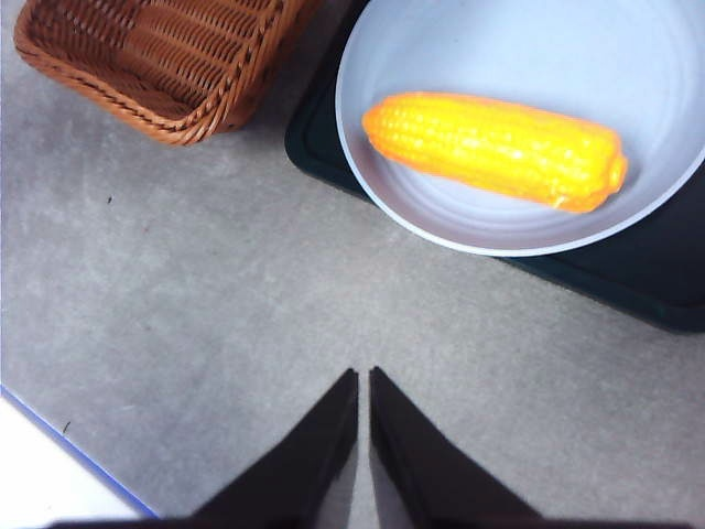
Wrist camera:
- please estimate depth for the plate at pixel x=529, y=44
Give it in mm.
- 290 millimetres
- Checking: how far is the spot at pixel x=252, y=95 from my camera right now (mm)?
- 302 millimetres
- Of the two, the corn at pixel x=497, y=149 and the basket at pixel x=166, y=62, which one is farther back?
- The basket
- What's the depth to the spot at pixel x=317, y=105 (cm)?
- 32.2 centimetres
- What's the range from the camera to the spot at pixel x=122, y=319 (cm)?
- 33.5 centimetres
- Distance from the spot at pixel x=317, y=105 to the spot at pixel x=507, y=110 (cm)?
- 12.8 centimetres
